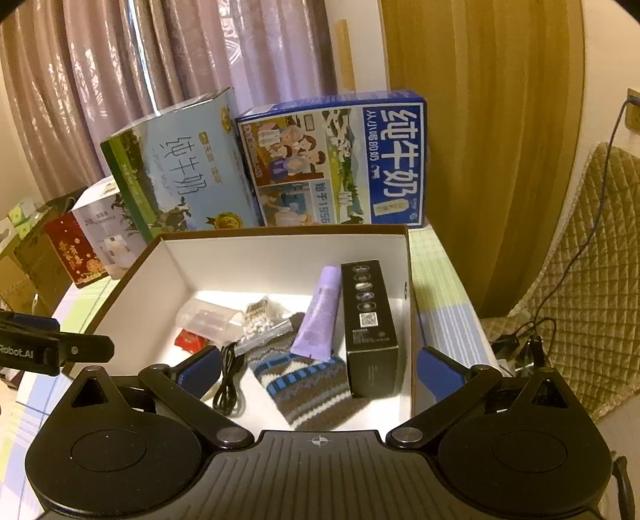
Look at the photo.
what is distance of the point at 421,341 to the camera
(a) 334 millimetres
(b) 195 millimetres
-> a
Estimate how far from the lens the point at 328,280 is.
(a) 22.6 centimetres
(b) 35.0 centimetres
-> b
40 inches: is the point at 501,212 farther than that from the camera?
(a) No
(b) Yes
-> a
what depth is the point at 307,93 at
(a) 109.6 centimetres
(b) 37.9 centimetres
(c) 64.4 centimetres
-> a
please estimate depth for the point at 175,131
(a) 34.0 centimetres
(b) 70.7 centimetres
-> a
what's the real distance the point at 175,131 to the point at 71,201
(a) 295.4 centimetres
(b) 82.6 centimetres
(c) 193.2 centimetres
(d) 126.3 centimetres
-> d
